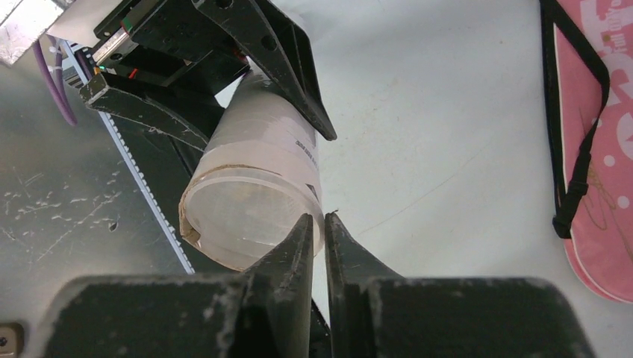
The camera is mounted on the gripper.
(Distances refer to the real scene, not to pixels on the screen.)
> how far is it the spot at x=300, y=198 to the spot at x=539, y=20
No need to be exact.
582 millimetres.
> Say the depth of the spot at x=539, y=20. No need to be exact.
513 millimetres.
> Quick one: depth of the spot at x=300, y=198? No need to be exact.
146 millimetres.
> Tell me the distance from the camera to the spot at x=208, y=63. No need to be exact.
208 millimetres.
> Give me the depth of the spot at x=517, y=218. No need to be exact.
496 millimetres.
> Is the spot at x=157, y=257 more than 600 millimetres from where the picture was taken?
No.
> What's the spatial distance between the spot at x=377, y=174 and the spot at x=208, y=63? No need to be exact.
325 millimetres.
